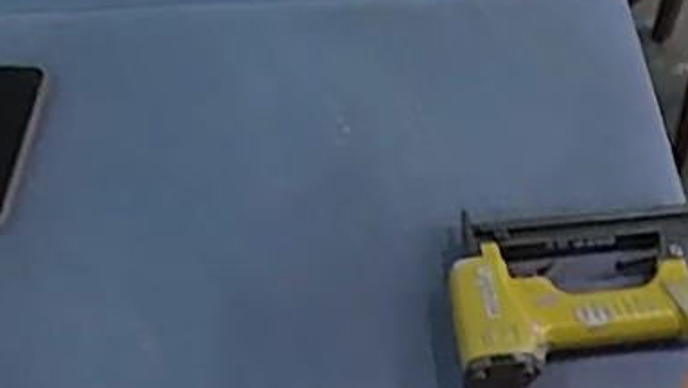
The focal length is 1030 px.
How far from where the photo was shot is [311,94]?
87.8 centimetres

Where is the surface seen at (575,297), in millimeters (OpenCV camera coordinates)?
(162, 72, 718)

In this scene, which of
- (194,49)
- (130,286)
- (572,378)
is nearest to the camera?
(572,378)

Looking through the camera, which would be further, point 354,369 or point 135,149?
point 135,149

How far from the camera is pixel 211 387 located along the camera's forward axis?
0.74 meters

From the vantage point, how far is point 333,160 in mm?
848

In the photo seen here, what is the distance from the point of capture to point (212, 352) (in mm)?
748

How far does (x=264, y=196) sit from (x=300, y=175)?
3.7cm

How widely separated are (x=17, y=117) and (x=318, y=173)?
267mm

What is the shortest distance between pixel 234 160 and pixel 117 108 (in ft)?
0.44

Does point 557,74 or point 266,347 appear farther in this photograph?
point 557,74

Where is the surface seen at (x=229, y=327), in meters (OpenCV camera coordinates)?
(-0.083, 0.097, 0.761)

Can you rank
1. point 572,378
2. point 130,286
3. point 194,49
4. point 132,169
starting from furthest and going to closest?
point 194,49 > point 132,169 > point 130,286 > point 572,378

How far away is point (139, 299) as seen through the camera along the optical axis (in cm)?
77.3

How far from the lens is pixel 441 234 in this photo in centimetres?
79.1

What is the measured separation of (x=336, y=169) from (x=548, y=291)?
8.41 inches

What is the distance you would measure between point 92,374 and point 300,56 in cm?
34.1

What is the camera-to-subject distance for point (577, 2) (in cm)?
91.0

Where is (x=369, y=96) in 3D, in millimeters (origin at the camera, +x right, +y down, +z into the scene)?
(22, -84, 884)

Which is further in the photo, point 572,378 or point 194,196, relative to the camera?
point 194,196

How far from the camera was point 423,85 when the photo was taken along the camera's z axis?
2.900ft

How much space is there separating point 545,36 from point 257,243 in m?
0.31

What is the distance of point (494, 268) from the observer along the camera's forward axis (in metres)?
0.72
